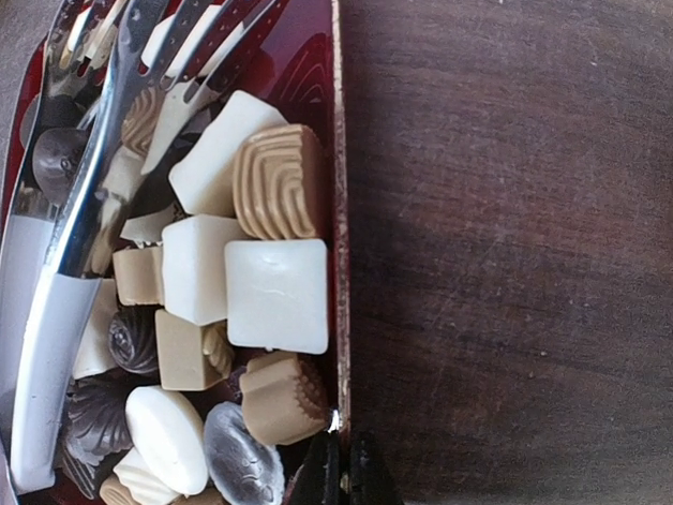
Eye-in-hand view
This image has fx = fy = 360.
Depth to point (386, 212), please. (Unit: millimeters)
Around 101 mm.

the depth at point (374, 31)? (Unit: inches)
The camera is 4.1 in from point (374, 31).

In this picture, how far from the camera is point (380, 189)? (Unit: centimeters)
Maybe 10.2 cm.

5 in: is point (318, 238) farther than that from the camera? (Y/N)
N.

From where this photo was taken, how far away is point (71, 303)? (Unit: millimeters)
Looks like 98 mm.

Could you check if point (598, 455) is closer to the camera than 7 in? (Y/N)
Y.

